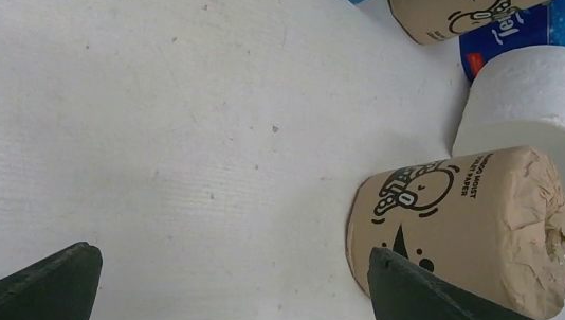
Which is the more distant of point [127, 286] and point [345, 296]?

Point [345, 296].

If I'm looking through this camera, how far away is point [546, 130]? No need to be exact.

0.39 metres.

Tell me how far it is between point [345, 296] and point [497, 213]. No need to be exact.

0.12 metres.

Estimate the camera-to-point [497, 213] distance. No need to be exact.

0.26 metres.

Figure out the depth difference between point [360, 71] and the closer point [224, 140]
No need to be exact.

0.10 metres.

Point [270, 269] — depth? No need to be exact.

0.28 metres.

